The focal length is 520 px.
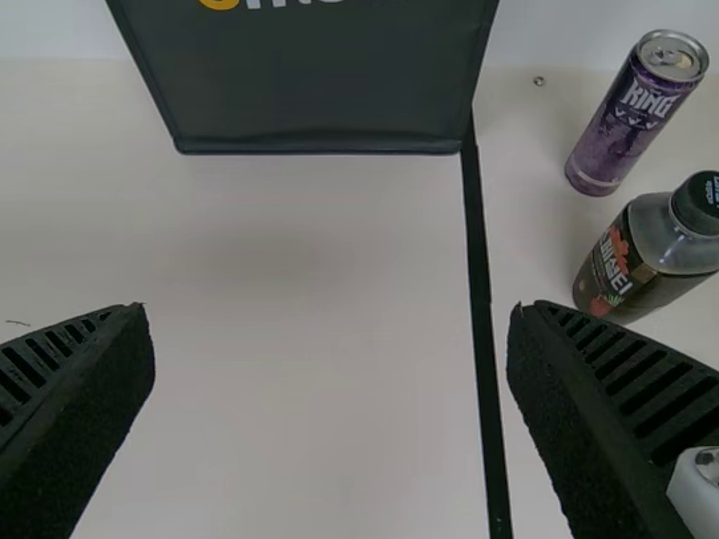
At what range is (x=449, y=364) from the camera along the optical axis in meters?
0.441

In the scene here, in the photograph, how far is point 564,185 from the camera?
0.524 meters

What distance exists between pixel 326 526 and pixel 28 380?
0.348 metres

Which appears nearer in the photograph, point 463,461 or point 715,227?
point 715,227

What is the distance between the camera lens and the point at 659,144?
0.549 m

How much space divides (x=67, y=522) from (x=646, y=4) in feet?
2.083

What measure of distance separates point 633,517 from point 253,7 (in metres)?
0.392

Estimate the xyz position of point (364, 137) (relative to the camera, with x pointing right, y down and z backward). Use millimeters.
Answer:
(5, -131, -520)

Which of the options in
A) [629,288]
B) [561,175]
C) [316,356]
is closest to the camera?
[629,288]

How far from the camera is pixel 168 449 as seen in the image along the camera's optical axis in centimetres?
40.8

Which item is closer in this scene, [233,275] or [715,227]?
[715,227]

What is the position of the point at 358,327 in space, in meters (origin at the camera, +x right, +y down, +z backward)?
(-0.001, 0.050, -0.455)

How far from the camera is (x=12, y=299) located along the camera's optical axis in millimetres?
465

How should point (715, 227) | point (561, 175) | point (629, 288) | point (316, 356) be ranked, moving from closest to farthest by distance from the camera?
point (715, 227) → point (629, 288) → point (316, 356) → point (561, 175)

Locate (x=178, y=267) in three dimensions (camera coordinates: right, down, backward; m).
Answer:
(-0.165, -0.002, -0.480)

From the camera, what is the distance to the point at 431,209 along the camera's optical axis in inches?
20.08

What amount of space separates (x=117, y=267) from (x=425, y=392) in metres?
0.299

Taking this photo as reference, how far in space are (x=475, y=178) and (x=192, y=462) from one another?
1.206ft

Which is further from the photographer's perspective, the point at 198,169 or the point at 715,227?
the point at 198,169

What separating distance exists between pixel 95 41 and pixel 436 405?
527 millimetres

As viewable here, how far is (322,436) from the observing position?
413 millimetres

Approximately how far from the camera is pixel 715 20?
53.9 centimetres

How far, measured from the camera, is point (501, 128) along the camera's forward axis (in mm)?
556
